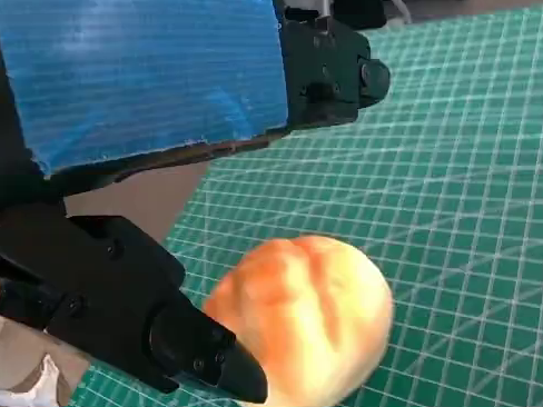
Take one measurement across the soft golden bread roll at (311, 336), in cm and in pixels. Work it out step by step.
Real span ≈ 6.8 cm
Opposite edges: (272, 240), (338, 402)
Apparent span = √((338 - 272)² + (402 - 240)²) = 175 px
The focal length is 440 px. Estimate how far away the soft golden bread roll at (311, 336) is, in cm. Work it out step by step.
Depth = focal length × real span / apparent span = 440 × 6.8 / 175 = 17.1 cm
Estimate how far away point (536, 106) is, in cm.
21.8
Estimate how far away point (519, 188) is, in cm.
19.8
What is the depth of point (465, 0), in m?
1.375
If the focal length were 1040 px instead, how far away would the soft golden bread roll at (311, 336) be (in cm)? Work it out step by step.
Depth = focal length × real span / apparent span = 1040 × 6.8 / 175 = 40.4 cm
